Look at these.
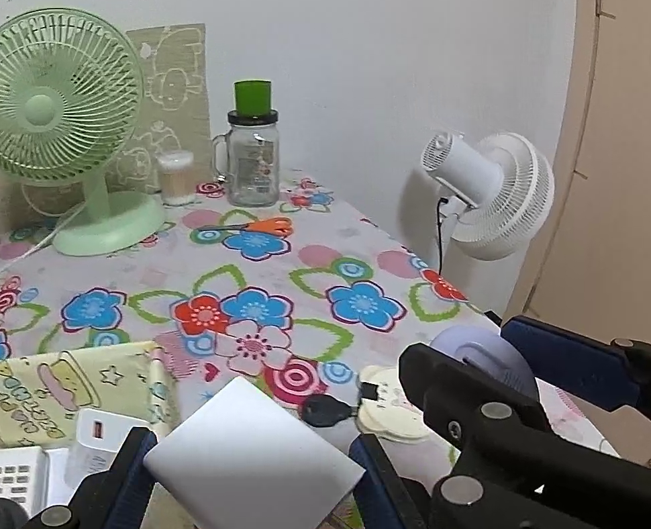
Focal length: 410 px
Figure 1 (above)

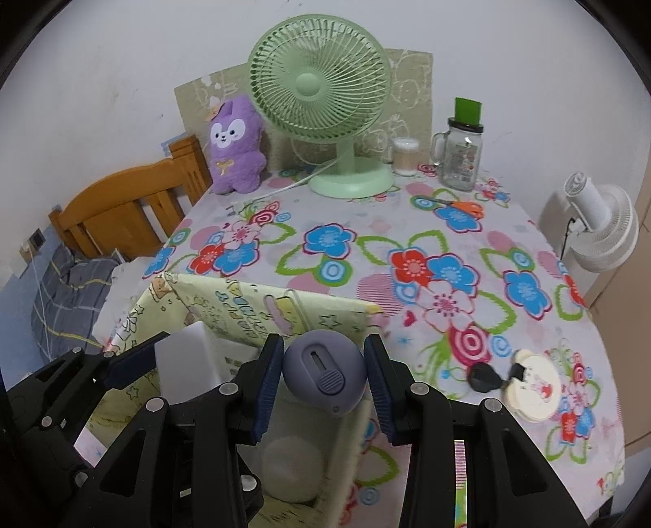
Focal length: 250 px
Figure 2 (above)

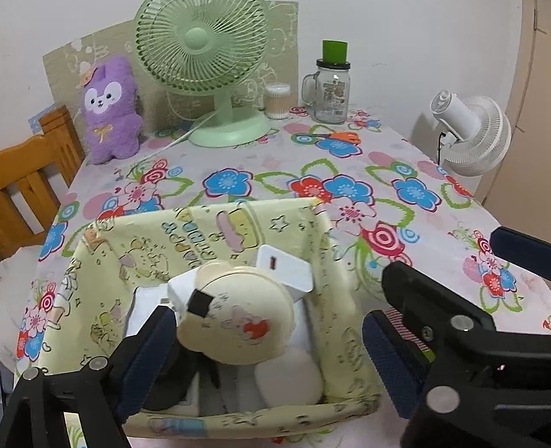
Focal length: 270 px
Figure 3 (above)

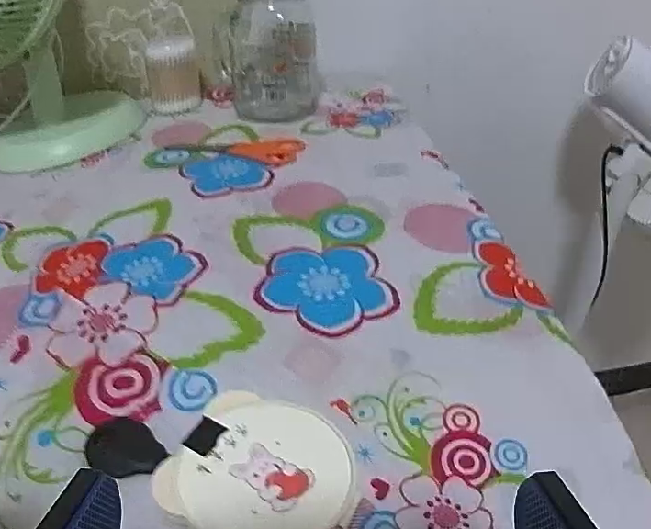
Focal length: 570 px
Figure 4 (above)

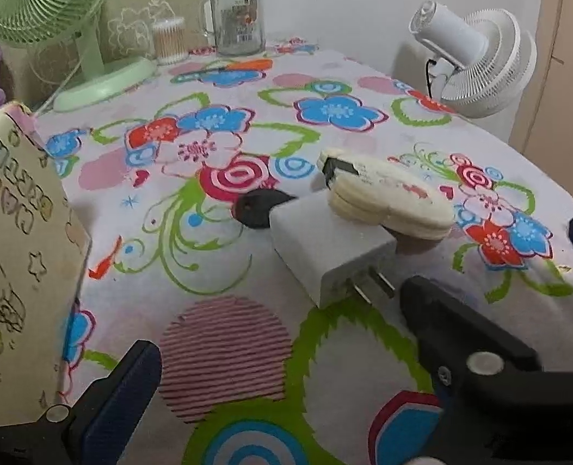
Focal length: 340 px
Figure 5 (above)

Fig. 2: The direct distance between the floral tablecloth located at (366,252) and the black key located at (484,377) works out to 212 millimetres.
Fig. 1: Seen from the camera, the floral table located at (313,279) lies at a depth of 463 millimetres.
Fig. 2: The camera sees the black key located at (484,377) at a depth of 187 millimetres.
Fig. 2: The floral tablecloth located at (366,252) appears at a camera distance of 326 millimetres.
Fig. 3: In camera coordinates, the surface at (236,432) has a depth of 88 millimetres.
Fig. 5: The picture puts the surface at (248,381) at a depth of 119 millimetres.
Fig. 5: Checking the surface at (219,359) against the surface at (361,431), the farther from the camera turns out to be the surface at (219,359).
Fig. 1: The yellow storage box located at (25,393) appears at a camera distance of 201 millimetres.
